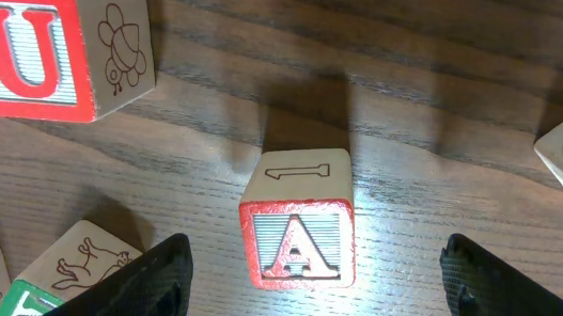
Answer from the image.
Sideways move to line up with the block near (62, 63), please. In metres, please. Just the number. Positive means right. -0.055
